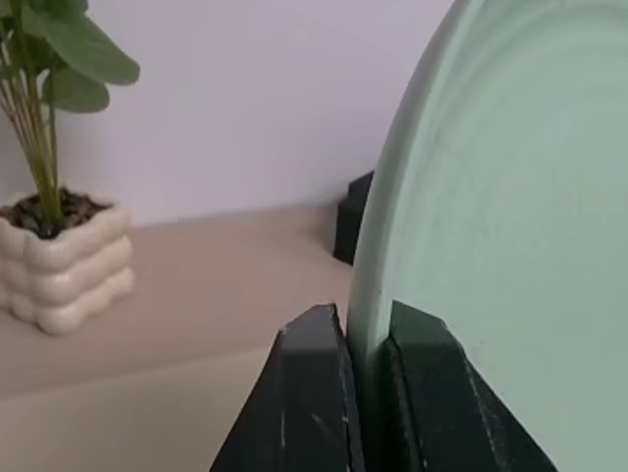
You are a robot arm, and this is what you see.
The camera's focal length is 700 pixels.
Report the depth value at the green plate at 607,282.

144 mm

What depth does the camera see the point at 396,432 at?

72 mm

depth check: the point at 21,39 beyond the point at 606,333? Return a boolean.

True

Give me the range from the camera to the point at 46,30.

417 mm

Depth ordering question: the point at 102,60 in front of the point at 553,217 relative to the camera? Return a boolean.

False

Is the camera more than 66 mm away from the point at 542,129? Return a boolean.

True

